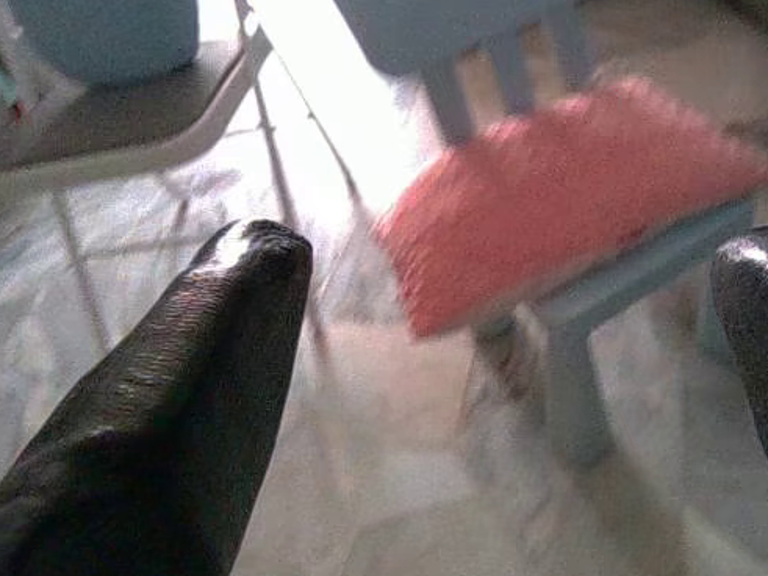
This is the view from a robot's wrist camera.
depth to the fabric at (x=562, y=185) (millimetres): 685
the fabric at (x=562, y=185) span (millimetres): 401
